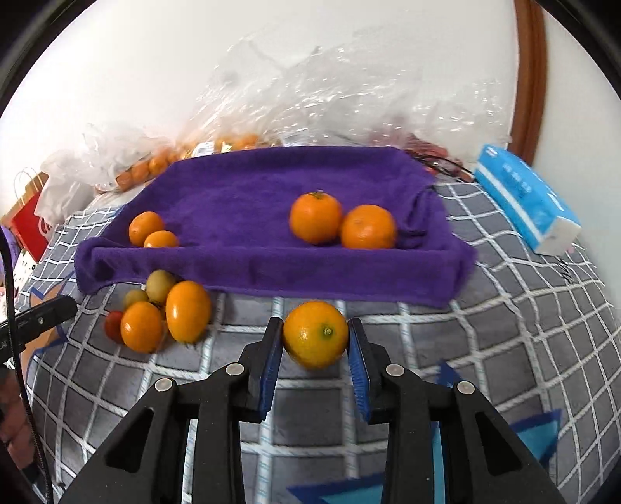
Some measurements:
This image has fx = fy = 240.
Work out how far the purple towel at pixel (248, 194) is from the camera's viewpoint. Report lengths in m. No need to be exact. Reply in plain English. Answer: The camera depth at the purple towel at pixel (248, 194) is 0.26m.
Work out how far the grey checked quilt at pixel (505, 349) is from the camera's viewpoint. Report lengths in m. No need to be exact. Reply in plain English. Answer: The camera depth at the grey checked quilt at pixel (505, 349) is 0.11m.
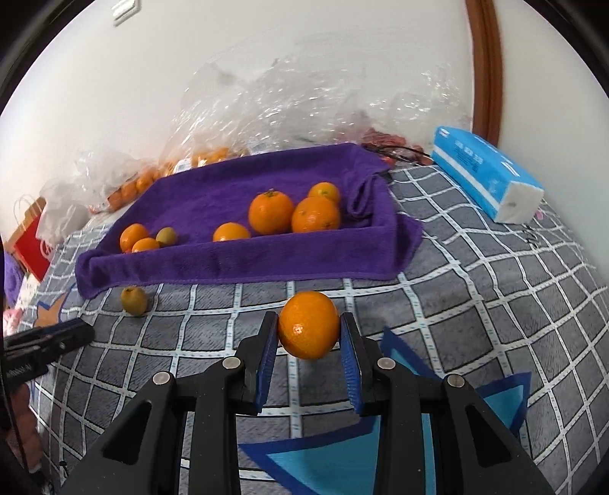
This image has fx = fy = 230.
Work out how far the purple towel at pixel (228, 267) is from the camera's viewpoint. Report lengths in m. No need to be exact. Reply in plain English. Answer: The camera depth at the purple towel at pixel (228, 267) is 0.17m.
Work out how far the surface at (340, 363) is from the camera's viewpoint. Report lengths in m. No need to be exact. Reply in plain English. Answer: The camera depth at the surface at (340, 363) is 0.13m.
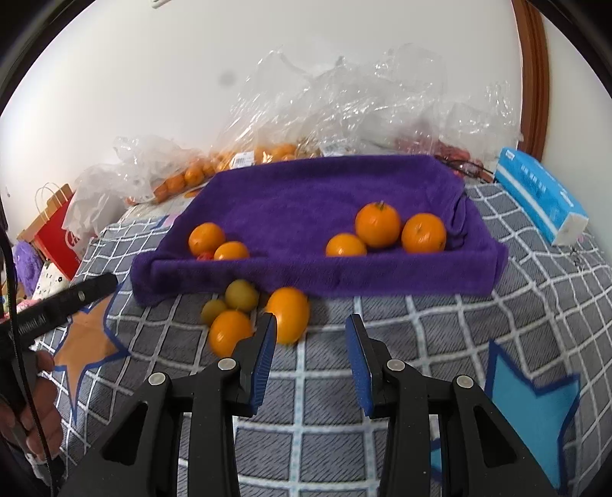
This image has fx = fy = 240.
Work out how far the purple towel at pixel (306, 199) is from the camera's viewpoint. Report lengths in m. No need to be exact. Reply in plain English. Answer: The camera depth at the purple towel at pixel (306, 199) is 0.30m.
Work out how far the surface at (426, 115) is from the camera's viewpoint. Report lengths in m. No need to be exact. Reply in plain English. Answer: The camera depth at the surface at (426, 115) is 0.26m.
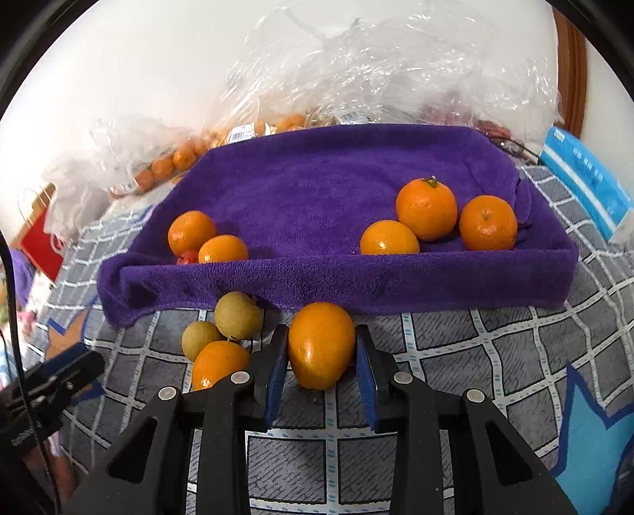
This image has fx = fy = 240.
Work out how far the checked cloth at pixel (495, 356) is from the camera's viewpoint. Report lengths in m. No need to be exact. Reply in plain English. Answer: The camera depth at the checked cloth at pixel (495, 356) is 0.10m.
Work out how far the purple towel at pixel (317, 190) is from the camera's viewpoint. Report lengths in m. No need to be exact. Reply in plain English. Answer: The camera depth at the purple towel at pixel (317, 190) is 0.21m.
